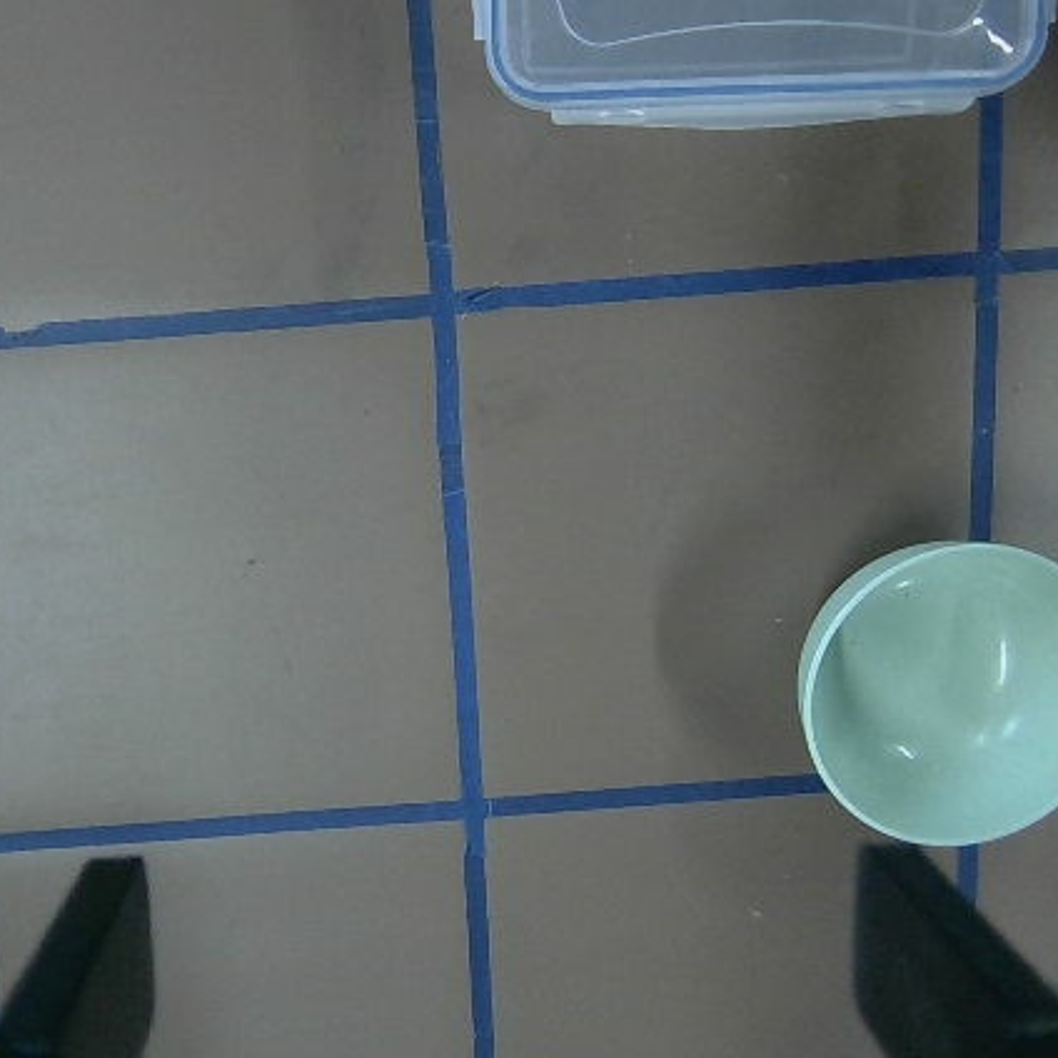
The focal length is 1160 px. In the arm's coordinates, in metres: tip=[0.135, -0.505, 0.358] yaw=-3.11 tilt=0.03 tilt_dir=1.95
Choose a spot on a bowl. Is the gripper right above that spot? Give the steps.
Bowl: at (961, 672)
Where the gripper would land: (430, 477)
Error right in the picture ≈ 0.241 m
Error up in the picture ≈ -0.097 m
Picture right, in the arm's axes = (cos(yaw), sin(yaw)) = (cos(-3.11), sin(-3.11)) = (-1.000, -0.032)
Picture up, in the arm's axes = (-sin(yaw), cos(yaw)) = (0.032, -1.000)
Move = error right × picture right + error up × picture up = 0.241 × (-1.000, -0.032) + (-0.097) × (0.032, -1.000) = (-0.244, 0.089) m
New position = tip + move = (0.135, -0.505) + (-0.244, 0.089) = (-0.109, -0.416) m
Distance to move = √((-0.244)² + 0.089²) = 0.260 m
Lined up (within 0.02 m)? 0.260 ≥ 0.02, so no
